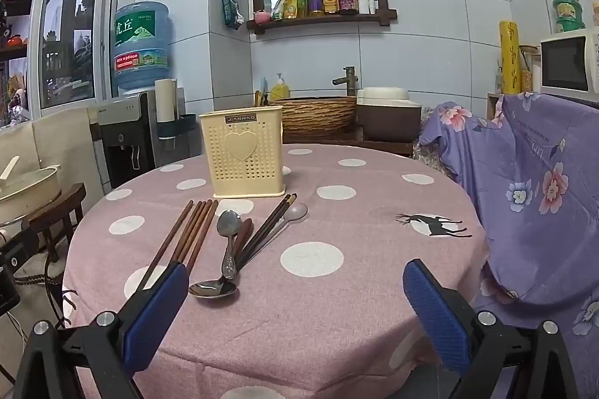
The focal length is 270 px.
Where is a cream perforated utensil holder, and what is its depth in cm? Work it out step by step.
Pixel: (242, 140)
Endpoints: (207, 153), (281, 151)
Size in pixels = sqrt((281 - 207)**2 + (153 - 151)**2) = 74 px
Physical size ~ 13.1 cm
Distance from the camera = focal length * physical size / size in pixels = 270 * 13.1 / 74 = 47.8 cm
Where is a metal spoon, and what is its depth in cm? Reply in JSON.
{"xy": [228, 222], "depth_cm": 36.1}
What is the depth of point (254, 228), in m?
0.37
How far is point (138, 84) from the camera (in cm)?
91.0
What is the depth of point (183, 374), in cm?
16.1
